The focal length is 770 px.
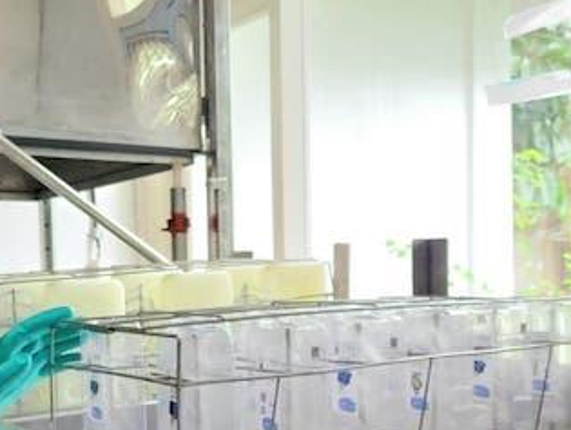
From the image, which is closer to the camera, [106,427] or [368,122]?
[106,427]

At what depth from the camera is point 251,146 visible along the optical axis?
3.24 m

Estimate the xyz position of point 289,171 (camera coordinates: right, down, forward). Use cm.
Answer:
(1, -15, 273)

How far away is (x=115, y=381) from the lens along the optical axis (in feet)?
3.24

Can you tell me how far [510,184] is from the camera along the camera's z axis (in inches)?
119

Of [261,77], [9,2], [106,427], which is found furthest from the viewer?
[261,77]

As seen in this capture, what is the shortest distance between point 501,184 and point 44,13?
6.57ft

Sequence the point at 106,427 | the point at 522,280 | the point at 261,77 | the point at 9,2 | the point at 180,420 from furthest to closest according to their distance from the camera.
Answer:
the point at 261,77 > the point at 522,280 > the point at 9,2 > the point at 106,427 > the point at 180,420

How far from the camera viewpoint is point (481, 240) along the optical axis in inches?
129

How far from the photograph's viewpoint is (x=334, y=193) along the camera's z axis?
3140mm

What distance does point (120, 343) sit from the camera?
1.04 m

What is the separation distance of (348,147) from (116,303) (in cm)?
210

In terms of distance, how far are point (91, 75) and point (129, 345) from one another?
39.6 inches

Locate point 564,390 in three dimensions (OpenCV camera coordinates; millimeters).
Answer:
(385, 248, 1127)

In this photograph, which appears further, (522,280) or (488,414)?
(522,280)

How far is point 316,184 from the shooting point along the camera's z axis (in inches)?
119

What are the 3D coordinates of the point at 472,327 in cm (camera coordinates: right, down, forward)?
(25, 16, 111)

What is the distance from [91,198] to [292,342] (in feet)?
6.71

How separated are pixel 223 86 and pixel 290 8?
0.81 meters

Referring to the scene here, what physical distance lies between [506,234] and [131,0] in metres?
1.77

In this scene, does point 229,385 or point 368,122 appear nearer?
point 229,385

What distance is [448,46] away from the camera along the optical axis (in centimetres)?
338

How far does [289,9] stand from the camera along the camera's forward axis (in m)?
2.75
